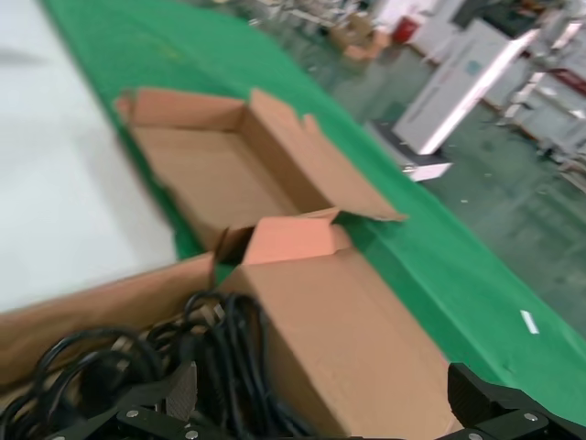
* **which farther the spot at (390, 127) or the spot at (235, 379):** the spot at (390, 127)
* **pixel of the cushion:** not in the image
